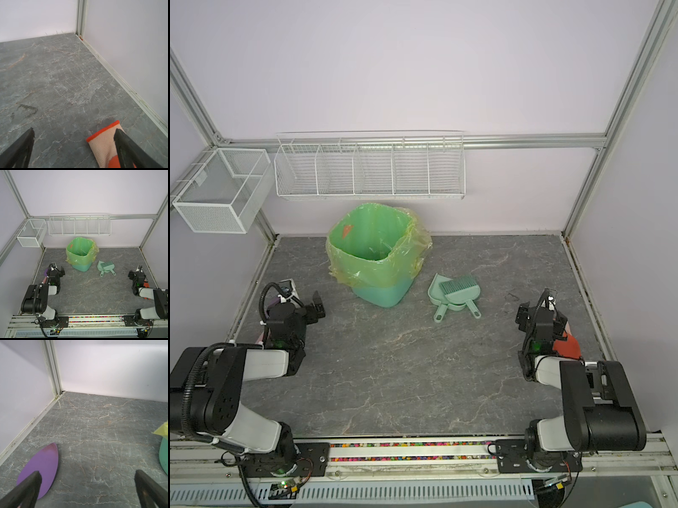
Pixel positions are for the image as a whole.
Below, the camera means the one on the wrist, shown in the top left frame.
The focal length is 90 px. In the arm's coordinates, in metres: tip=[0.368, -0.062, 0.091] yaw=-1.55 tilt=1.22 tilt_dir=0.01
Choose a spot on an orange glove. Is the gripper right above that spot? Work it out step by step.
Orange glove: at (102, 143)
Where the gripper would land: (72, 150)
Gap right in the picture ≈ 0.049 m
Gap up in the picture ≈ 0.006 m
Picture right, in the arm's axes = (cos(yaw), sin(yaw)) = (cos(-1.55), sin(-1.55)) = (0.021, -1.000)
Picture up, in the arm's axes = (-sin(yaw), cos(yaw)) = (1.000, 0.021)
Move = gap right · picture right + gap up · picture up = 0.049 · (0.021, -1.000) + 0.006 · (1.000, 0.021) = (0.007, -0.049) m
Goal = tip + move = (0.368, -0.062) + (0.007, -0.049) = (0.375, -0.111) m
Length of the move = √(0.007² + (-0.049)²) = 0.049 m
Lined up (within 0.02 m)? 0.049 ≥ 0.02, so no
